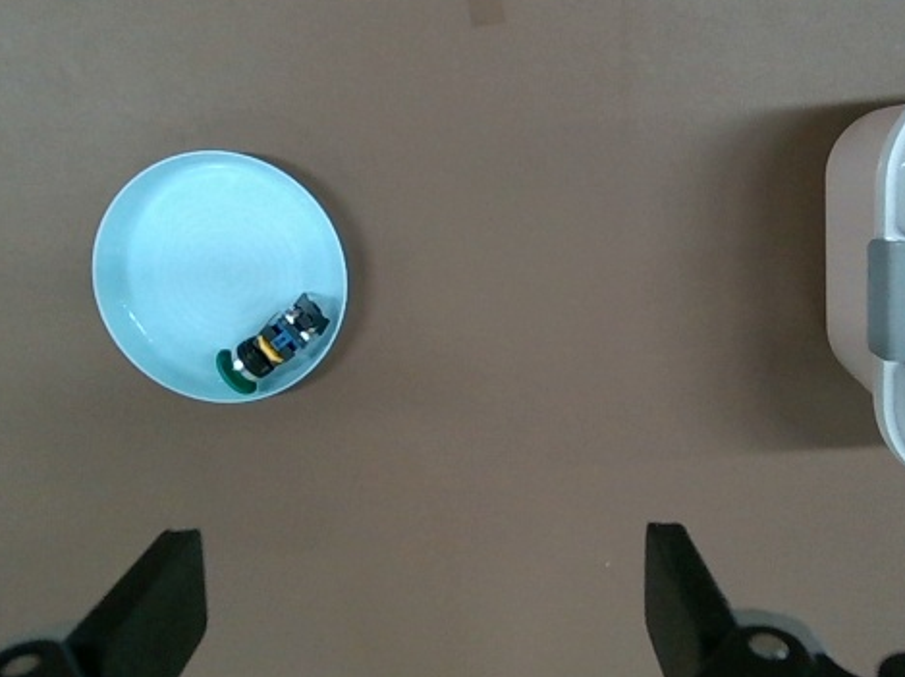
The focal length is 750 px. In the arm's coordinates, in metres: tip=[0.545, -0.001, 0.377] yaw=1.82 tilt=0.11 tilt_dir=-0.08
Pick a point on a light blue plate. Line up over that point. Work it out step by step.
Light blue plate: at (211, 240)
Spot straight below the gripper: (481, 243)
Gap right in the picture: about -0.198 m
Gap up in the picture: about 0.006 m
Picture right, in the arm's axes = (cos(yaw), sin(yaw)) = (cos(1.82), sin(1.82)) = (-0.247, 0.969)
Picture up, in the arm's axes = (-sin(yaw), cos(yaw)) = (-0.969, -0.247)
Move = gap right * picture right + gap up * picture up = -0.198 * (-0.247, 0.969) + 0.006 * (-0.969, -0.247) = (0.043, -0.193) m
Goal = tip + move = (0.545, -0.001) + (0.043, -0.193) = (0.588, -0.194) m
Distance to move = sqrt(0.043^2 + (-0.193)^2) = 0.198 m
Already lined up (within 0.02 m)? 0.198 >= 0.02, so no
